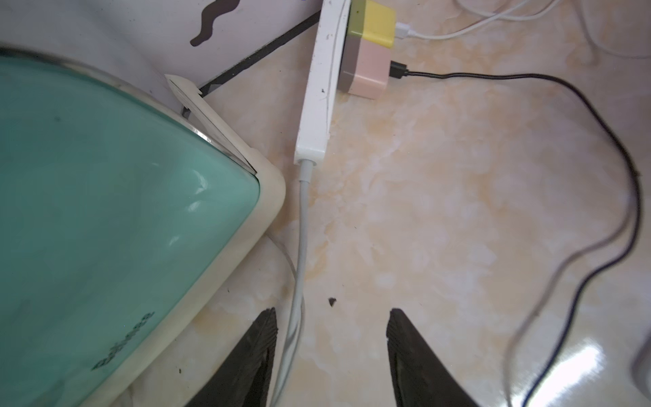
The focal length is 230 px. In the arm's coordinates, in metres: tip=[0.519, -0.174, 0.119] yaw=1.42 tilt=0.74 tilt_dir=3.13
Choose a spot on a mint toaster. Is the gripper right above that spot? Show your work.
Mint toaster: pixel (106, 211)
Going straight down, the gripper lands at: (344, 292)
Offset right in the picture ≈ -0.085 m
Offset up in the picture ≈ 0.042 m
Picture right, in the arm's axes = (cos(yaw), sin(yaw)) = (cos(1.42), sin(1.42)) = (0.150, 0.989)
Picture up, in the arm's axes = (-sin(yaw), cos(yaw)) = (-0.989, 0.150)
Move = offset right × picture right + offset up × picture up = -0.085 × (0.150, 0.989) + 0.042 × (-0.989, 0.150) = (-0.054, -0.078) m
Goal = tip + move = (0.519, -0.174) + (-0.054, -0.078) = (0.465, -0.252) m
Length of the move = √((-0.054)² + (-0.078)²) = 0.095 m
Lined up (within 0.02 m)? 0.095 ≥ 0.02, so no
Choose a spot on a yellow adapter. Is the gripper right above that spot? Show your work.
Yellow adapter: pixel (377, 22)
Going straight down, the gripper lands at: (344, 292)
Offset right in the picture ≈ 0.039 m
Offset up in the picture ≈ 0.225 m
Picture right, in the arm's axes = (cos(yaw), sin(yaw)) = (cos(1.42), sin(1.42)) = (0.150, 0.989)
Picture up, in the arm's axes = (-sin(yaw), cos(yaw)) = (-0.989, 0.150)
Move = offset right × picture right + offset up × picture up = 0.039 × (0.150, 0.989) + 0.225 × (-0.989, 0.150) = (-0.217, 0.072) m
Goal = tip + move = (0.519, -0.174) + (-0.217, 0.072) = (0.302, -0.102) m
Length of the move = √((-0.217)² + 0.072²) = 0.229 m
Lined up (within 0.02 m)? 0.229 ≥ 0.02, so no
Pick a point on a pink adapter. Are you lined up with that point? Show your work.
Pink adapter: pixel (368, 70)
Going straight down, the gripper lands at: (344, 292)
Offset right in the picture ≈ 0.029 m
Offset up in the picture ≈ 0.178 m
Picture right, in the arm's axes = (cos(yaw), sin(yaw)) = (cos(1.42), sin(1.42)) = (0.150, 0.989)
Picture up, in the arm's axes = (-sin(yaw), cos(yaw)) = (-0.989, 0.150)
Move = offset right × picture right + offset up × picture up = 0.029 × (0.150, 0.989) + 0.178 × (-0.989, 0.150) = (-0.172, 0.055) m
Goal = tip + move = (0.519, -0.174) + (-0.172, 0.055) = (0.347, -0.119) m
Length of the move = √((-0.172)² + 0.055²) = 0.181 m
Lined up (within 0.02 m)? 0.181 ≥ 0.02, so no
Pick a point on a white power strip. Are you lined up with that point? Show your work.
White power strip: pixel (318, 92)
Going straight down, the gripper lands at: (344, 292)
Offset right in the picture ≈ -0.015 m
Offset up in the picture ≈ 0.150 m
Picture right, in the arm's axes = (cos(yaw), sin(yaw)) = (cos(1.42), sin(1.42)) = (0.150, 0.989)
Picture up, in the arm's axes = (-sin(yaw), cos(yaw)) = (-0.989, 0.150)
Move = offset right × picture right + offset up × picture up = -0.015 × (0.150, 0.989) + 0.150 × (-0.989, 0.150) = (-0.151, 0.008) m
Goal = tip + move = (0.519, -0.174) + (-0.151, 0.008) = (0.368, -0.166) m
Length of the move = √((-0.151)² + 0.008²) = 0.151 m
Lined up (within 0.02 m)? 0.151 ≥ 0.02, so no
